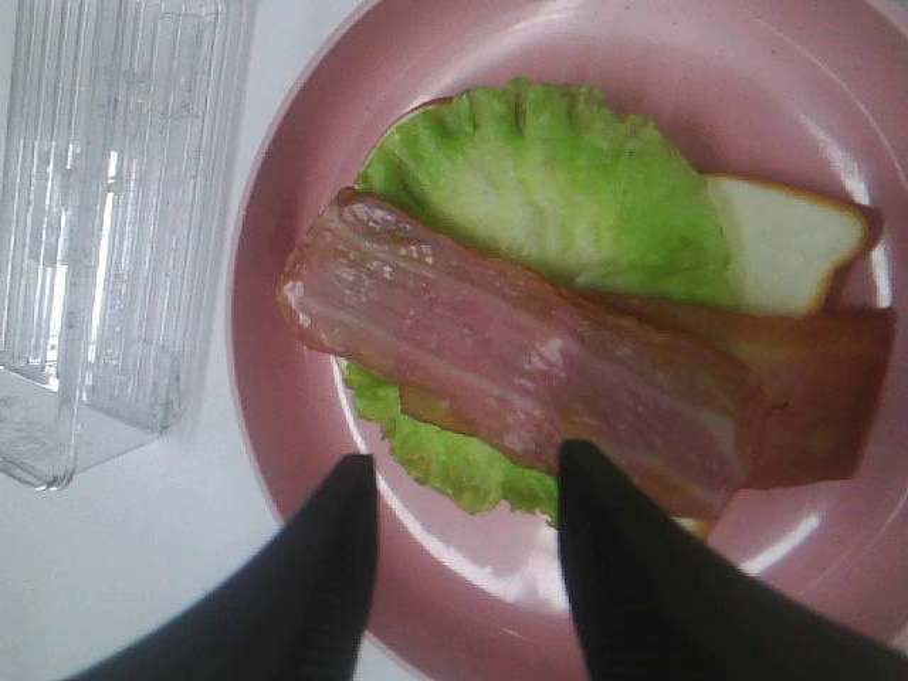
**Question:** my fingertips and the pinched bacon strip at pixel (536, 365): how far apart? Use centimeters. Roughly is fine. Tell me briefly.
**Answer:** Close to 6 cm.

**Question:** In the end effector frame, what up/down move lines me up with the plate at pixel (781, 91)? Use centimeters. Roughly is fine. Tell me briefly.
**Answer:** 6 cm up in the tool frame.

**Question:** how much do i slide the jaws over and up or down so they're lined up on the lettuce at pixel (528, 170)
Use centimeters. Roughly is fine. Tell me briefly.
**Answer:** Roughly 2 cm to the right and 4 cm up.

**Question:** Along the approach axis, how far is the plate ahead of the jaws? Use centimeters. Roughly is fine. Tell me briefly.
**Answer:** Roughly 8 cm ahead of the tips.

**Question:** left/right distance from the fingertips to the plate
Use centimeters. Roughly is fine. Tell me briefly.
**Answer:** Probably 8 cm to the right.

